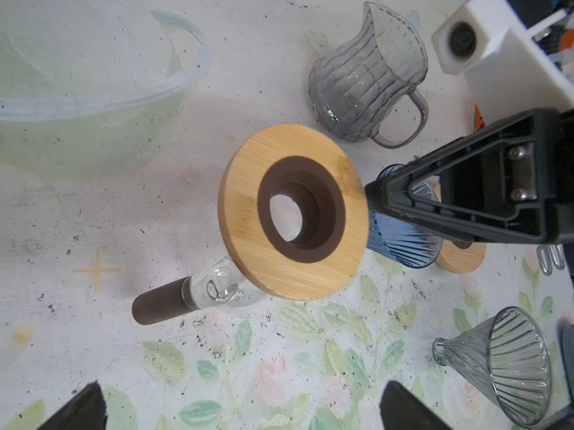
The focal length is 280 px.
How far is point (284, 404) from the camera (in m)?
0.272
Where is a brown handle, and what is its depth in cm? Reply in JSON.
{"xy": [158, 305], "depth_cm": 18.3}
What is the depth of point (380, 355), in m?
0.327
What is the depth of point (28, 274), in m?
0.213
